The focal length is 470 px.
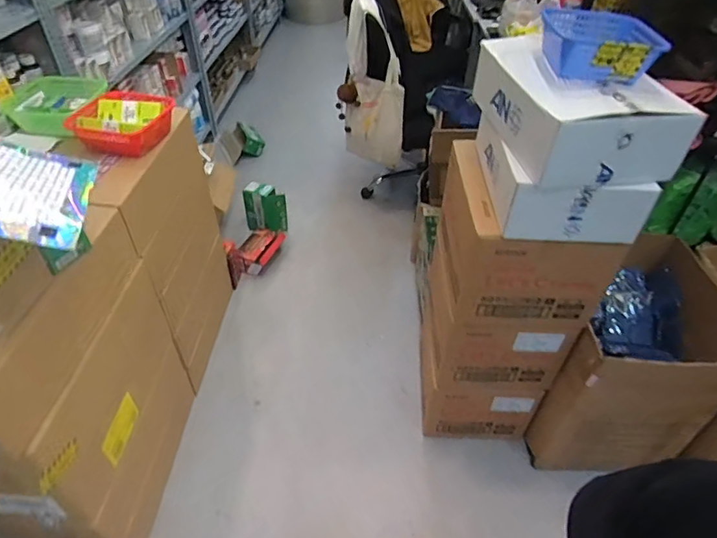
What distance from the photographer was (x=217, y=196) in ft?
7.15

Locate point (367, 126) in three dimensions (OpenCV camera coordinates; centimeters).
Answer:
(4.0, -61.5, 205.0)

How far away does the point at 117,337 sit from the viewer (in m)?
1.12

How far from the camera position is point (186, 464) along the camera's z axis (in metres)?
1.43

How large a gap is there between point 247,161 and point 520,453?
7.084 ft

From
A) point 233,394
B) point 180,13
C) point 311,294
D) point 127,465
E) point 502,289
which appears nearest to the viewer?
point 502,289

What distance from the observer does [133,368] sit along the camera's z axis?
120.3cm

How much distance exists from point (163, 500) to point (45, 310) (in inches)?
28.93

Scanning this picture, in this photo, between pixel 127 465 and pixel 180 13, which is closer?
pixel 127 465

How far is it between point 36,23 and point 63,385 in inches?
46.14

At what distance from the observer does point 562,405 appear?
1298 mm

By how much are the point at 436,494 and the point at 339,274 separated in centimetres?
99.0

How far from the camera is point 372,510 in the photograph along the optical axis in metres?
1.36

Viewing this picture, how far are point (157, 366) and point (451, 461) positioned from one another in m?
0.92

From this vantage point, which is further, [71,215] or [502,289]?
[502,289]

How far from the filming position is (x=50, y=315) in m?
0.90

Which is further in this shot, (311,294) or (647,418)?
(311,294)

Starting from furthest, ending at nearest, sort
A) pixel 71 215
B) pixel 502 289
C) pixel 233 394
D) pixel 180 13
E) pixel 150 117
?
pixel 180 13 → pixel 233 394 → pixel 150 117 → pixel 502 289 → pixel 71 215

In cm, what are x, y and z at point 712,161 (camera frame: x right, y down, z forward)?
(107.3, -32.7, 142.5)

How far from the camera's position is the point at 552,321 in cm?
113.7

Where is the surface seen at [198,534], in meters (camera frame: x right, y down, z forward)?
(-0.440, 0.729, 1.293)

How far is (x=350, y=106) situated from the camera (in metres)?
2.04

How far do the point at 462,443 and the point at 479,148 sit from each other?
35.93 inches
